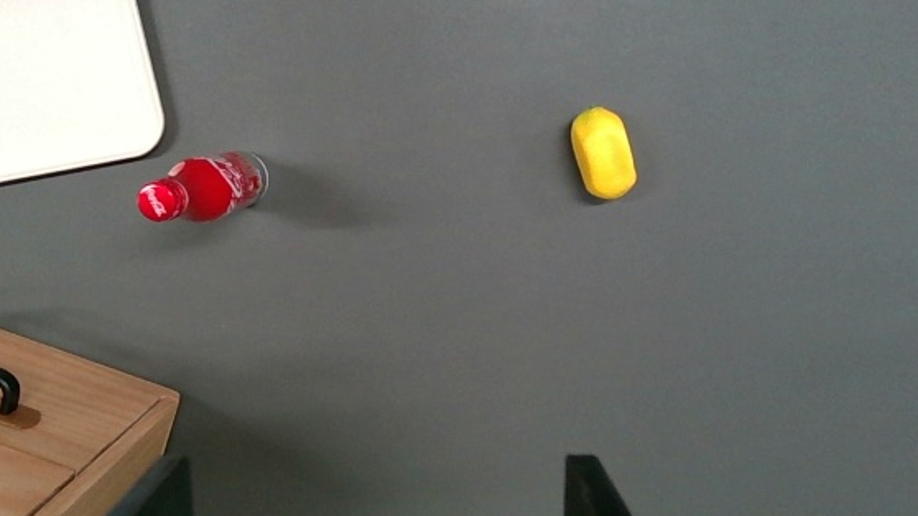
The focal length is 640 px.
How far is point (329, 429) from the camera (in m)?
0.643
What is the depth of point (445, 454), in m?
0.647
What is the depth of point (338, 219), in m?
0.605
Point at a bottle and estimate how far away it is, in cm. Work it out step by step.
Location: (203, 189)
Edge pixels: (197, 158), (207, 220)
Apparent size = √((207 − 197)² + (220 − 158)²) = 63 px
Physical size ≈ 4.8 cm
Distance from the camera = focal length × physical size ÷ apparent size = 640 × 4.8 ÷ 63 = 48.8 cm
